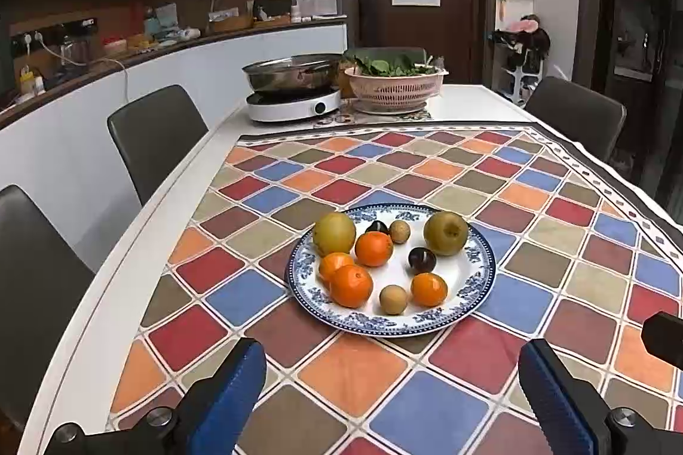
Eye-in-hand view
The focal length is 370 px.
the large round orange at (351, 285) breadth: 4 cm.
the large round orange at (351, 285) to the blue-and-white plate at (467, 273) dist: 12 cm.
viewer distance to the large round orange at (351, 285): 33 cm.
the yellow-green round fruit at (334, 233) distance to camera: 38 cm.
